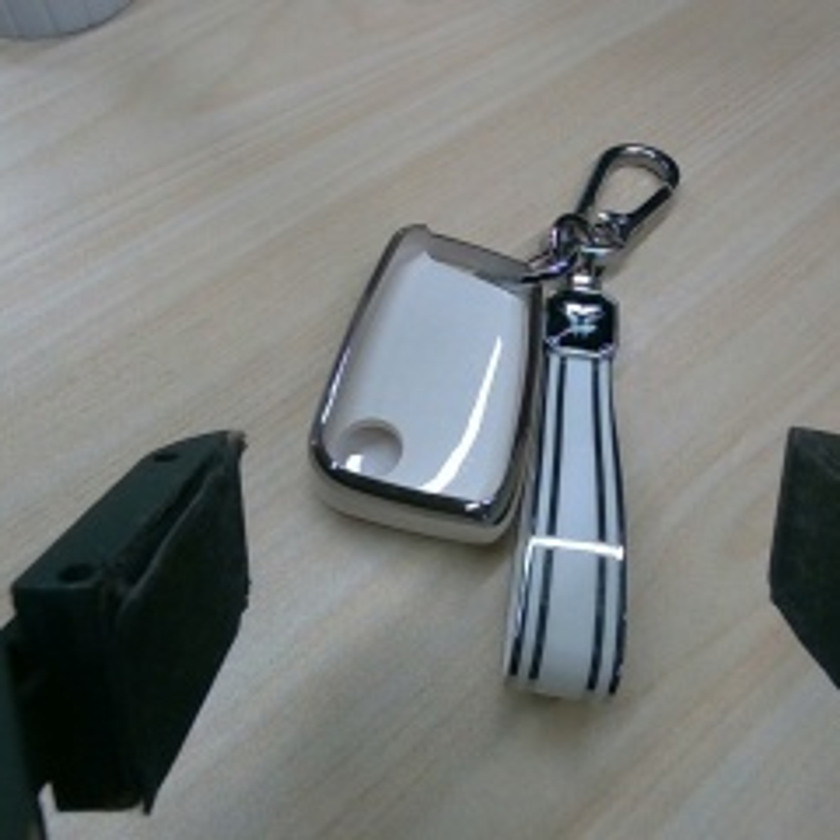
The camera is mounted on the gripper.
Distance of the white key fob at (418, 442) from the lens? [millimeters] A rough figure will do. 146
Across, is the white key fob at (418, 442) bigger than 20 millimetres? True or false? true
